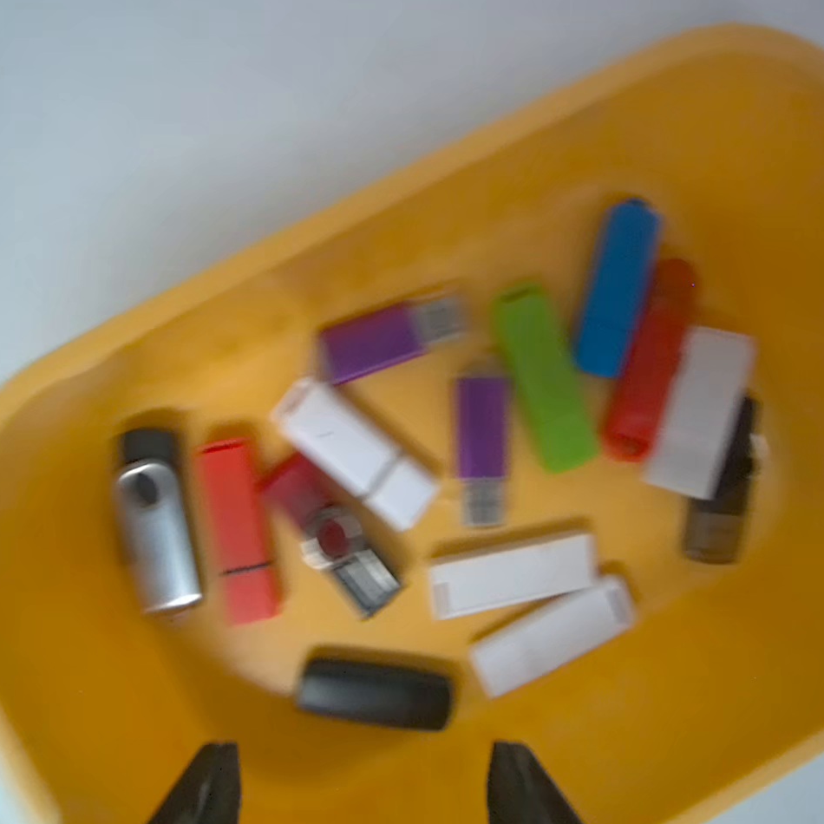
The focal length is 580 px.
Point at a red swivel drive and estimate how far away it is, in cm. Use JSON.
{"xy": [657, 347], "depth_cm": 18.6}
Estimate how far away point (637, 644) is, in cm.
19.8
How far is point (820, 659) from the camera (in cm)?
16.7
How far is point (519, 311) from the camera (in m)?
0.181
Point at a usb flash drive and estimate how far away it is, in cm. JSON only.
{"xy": [390, 336], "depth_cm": 17.9}
